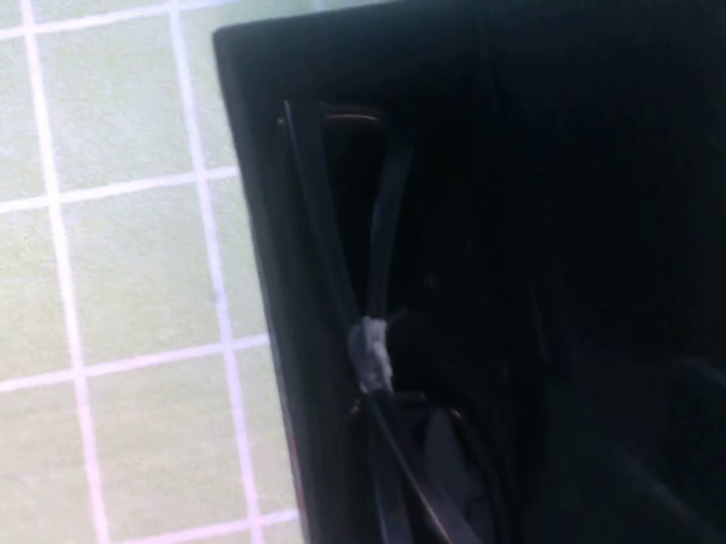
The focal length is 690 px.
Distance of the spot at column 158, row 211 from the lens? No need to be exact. 188mm
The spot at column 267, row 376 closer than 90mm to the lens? No
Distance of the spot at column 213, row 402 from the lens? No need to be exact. 186mm
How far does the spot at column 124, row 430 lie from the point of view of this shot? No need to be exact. 184mm
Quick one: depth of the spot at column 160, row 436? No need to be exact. 185mm
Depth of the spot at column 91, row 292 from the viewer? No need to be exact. 186mm
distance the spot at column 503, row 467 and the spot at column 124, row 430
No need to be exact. 99mm
